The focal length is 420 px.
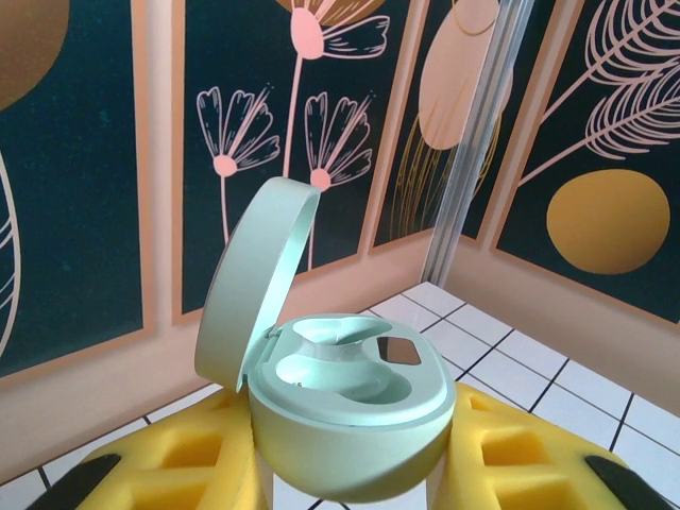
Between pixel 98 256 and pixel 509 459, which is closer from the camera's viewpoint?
pixel 509 459

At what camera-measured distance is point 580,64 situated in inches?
26.15

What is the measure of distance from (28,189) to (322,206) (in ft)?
1.10

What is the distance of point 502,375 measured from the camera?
644mm

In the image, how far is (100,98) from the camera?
316 millimetres

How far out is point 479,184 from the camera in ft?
2.69

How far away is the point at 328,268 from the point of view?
638 mm

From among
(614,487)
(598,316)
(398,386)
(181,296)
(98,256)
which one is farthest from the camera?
(598,316)

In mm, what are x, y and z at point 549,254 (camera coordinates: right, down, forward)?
(387, -5, 764)

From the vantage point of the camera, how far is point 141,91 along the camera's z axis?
0.34 meters

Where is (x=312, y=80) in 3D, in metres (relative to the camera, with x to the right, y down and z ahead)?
(-0.028, -0.196, 0.462)

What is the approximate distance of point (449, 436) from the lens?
72mm

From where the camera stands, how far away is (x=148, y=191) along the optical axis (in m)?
0.38

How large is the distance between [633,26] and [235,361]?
0.79 m

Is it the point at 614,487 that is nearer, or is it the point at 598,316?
the point at 614,487

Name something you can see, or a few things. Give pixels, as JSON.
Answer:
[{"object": "open case", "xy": [342, 396]}]

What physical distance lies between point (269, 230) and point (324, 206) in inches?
19.83

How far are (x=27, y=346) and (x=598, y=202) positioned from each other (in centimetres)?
79.5
